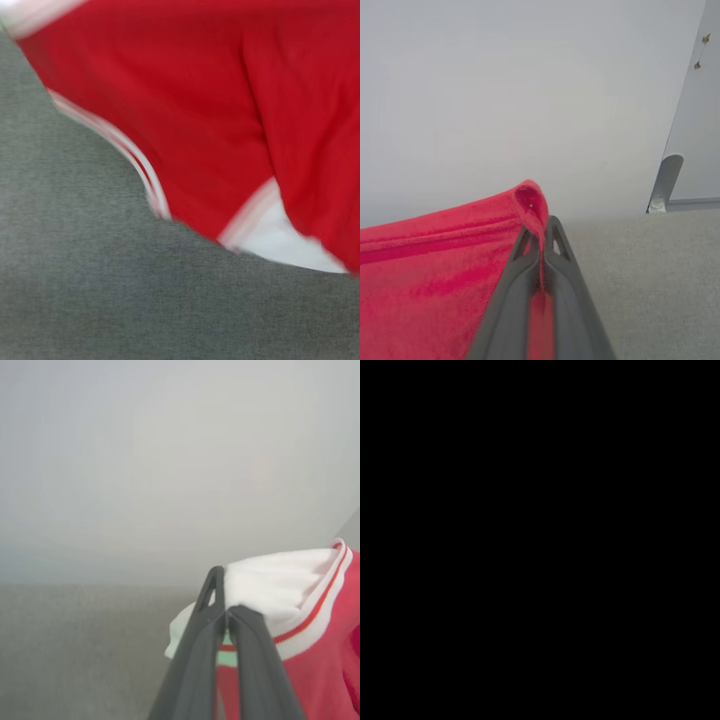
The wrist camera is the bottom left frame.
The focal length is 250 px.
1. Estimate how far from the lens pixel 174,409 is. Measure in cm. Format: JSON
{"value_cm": 36.1}
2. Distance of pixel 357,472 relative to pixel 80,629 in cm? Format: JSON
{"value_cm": 60.4}
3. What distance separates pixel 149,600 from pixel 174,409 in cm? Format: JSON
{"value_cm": 27.0}
